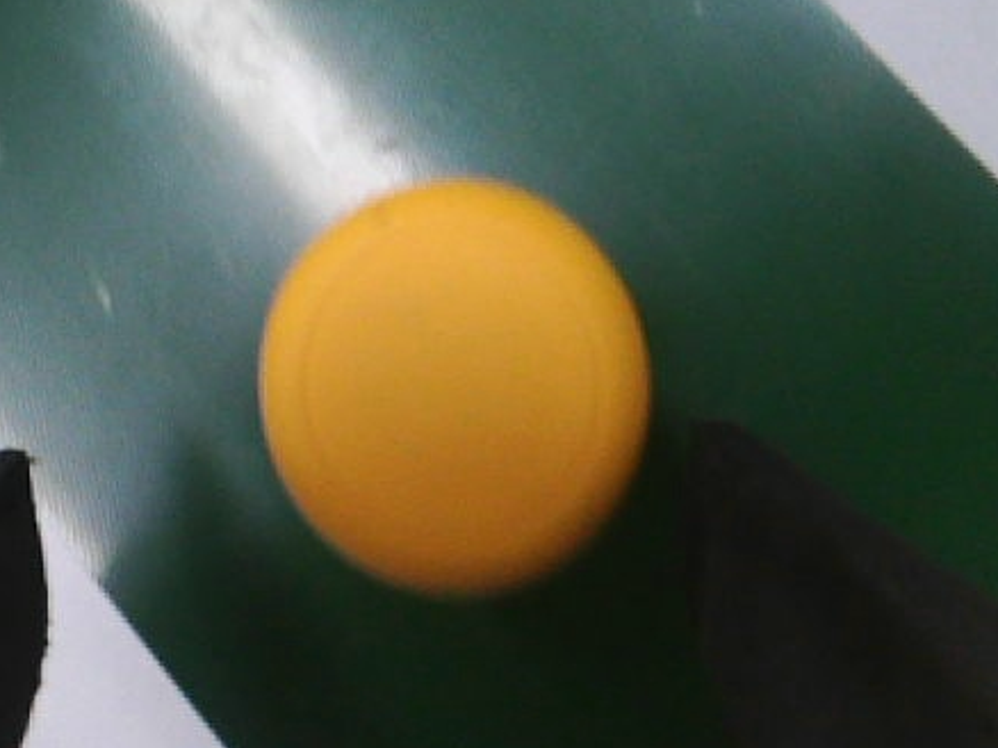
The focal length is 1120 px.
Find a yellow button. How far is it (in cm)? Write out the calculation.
Pixel: (456, 375)
Edge pixels: (366, 209), (547, 570)
Span in the image = √((547 - 366)² + (570 - 209)²) = 404 px
Actual span ≈ 4.0 cm
Depth = focal length · actual span / span in the image = 1120 · 4.0 / 404 = 11.1 cm
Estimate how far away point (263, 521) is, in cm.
18.3
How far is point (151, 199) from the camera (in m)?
0.191
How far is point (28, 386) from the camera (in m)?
0.190
